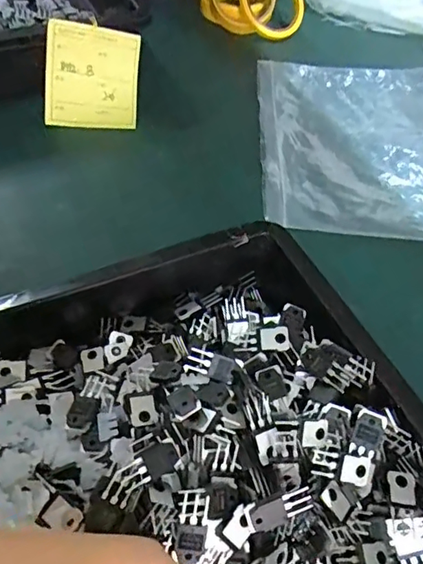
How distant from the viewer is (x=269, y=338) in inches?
12.28

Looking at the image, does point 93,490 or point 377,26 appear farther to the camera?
point 377,26

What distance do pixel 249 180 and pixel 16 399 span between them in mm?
318

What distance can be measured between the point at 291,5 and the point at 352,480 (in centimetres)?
71.3

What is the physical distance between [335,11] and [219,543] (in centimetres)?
82.0

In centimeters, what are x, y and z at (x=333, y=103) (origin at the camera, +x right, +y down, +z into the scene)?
(15.1, -21.7, 63.5)

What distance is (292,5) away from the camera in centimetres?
76.6

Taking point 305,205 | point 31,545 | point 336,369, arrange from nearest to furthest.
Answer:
point 31,545 → point 336,369 → point 305,205

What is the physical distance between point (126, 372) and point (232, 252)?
0.12 metres

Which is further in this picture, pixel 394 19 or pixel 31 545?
pixel 394 19

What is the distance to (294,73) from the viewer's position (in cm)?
65.5

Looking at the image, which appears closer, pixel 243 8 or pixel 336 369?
pixel 336 369

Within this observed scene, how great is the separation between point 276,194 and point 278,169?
0.118 ft

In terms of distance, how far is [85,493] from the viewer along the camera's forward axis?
25.3cm

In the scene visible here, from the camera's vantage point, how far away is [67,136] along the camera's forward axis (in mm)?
576

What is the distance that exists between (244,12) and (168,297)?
1.750 feet

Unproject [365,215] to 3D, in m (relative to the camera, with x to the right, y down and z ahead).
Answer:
(0.150, -0.065, 0.495)

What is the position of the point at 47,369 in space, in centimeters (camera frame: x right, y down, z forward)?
(-10.9, 5.9, 33.9)

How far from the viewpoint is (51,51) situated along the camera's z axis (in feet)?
1.84

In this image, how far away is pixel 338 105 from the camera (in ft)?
2.09

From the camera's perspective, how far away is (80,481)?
257 mm

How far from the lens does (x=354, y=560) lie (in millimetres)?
246

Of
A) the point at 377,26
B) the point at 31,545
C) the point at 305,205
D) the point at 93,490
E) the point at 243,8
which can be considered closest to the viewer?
the point at 31,545
